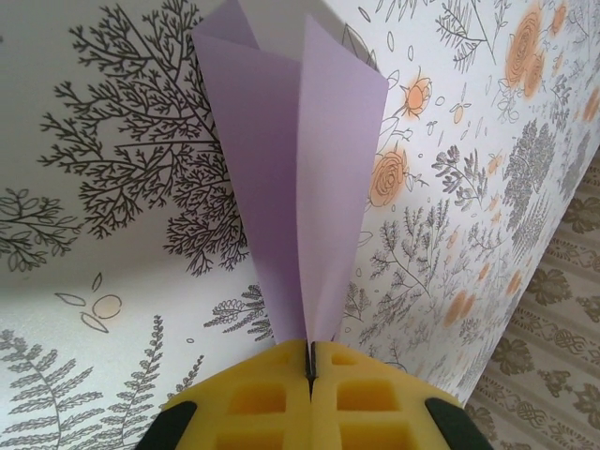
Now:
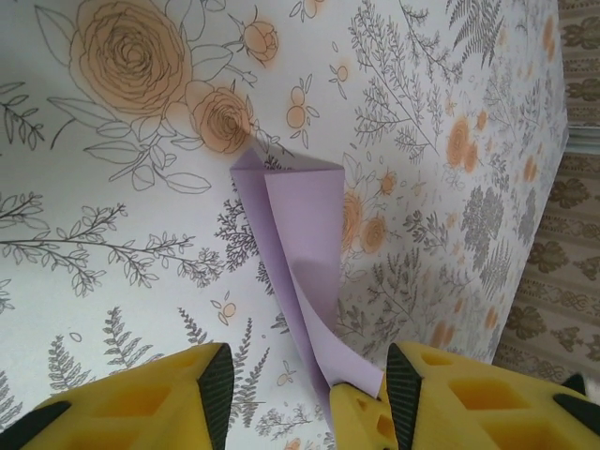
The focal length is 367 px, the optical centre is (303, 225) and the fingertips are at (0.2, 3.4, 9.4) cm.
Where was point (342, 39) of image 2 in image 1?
out of view
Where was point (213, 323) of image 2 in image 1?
[72, 332]
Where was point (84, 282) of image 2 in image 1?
out of view
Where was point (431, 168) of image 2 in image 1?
[482, 82]
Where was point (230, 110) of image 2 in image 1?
out of view
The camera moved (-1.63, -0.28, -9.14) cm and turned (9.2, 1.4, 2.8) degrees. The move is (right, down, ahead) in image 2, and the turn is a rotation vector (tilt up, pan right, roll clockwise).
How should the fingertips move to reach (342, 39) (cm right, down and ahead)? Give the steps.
In image 1: out of view, so can't triangulate
Depth by eye: about 19.6 cm
Right of the camera = (x - centre x) * depth / focal length = (342 - 303) * 19.6 / 367 = 2.1 cm
Down from the camera = (y - centre y) * depth / focal length = (39 - 225) * 19.6 / 367 = -9.9 cm
Offset = (right, down, depth) - fingertips = (2.1, -9.9, 19.6) - (0.2, 3.4, 9.4) = (1.9, -13.3, 10.2) cm
Between the fingers? no
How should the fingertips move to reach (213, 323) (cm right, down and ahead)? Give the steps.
In image 1: (72, 332)
Lens distortion: small
With the camera's turn undone = (72, 332) rotated by (-9.2, -1.4, -2.8) degrees = (51, 415)
Shift in x = 51 - 213 = -162 px
Pixels from centre = 51 - 303 = -252 px
Depth = (focal length * move right - pixels from centre * move ahead) / shift = (367 * (-1.63) - (-252) * (-9.14)) / (-162) = (-598.21 - 2303.28) / (-162) = -2901.49 / (-162) = 17.9 cm
Right of the camera = (x - centre x) * depth / focal length = (213 - 303) * 17.9 / 367 = -4.4 cm
Down from the camera = (y - centre y) * depth / focal length = (323 - 225) * 17.9 / 367 = 4.8 cm
Offset = (right, down, depth) - fingertips = (-4.4, 4.8, 17.9) - (0.2, 3.4, 9.4) = (-4.6, 1.4, 8.5) cm
Between the fingers? no
